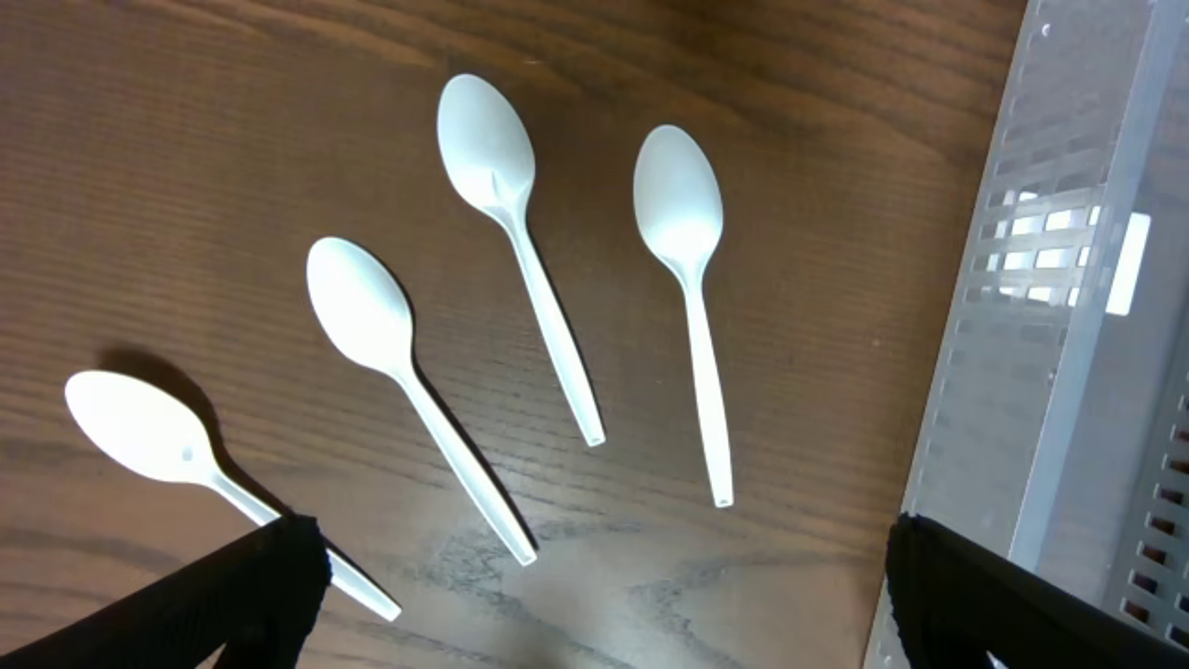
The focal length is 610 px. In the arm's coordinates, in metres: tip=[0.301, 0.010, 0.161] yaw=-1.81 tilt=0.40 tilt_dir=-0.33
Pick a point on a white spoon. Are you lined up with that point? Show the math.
White spoon: at (357, 296)
Going straight down, the gripper lands at: (581, 388)
Gap right in the image ≈ -0.097 m
Gap up in the image ≈ 0.040 m
Image right, in the arm's axes = (cos(yaw), sin(yaw)) = (cos(-1.81), sin(-1.81)) = (-0.237, -0.972)
Image up, in the arm's axes = (-sin(yaw), cos(yaw)) = (0.972, -0.237)
Move = gap right × image right + gap up × image up = -0.097 × (-0.237, -0.972) + 0.040 × (0.972, -0.237) = (0.062, 0.085) m
Goal = tip + move = (0.301, 0.010) + (0.062, 0.085) = (0.363, 0.095) m
Length of the move = √(0.062² + 0.085²) = 0.105 m
Lined up (within 0.02 m)? 0.105 ≥ 0.02, so no
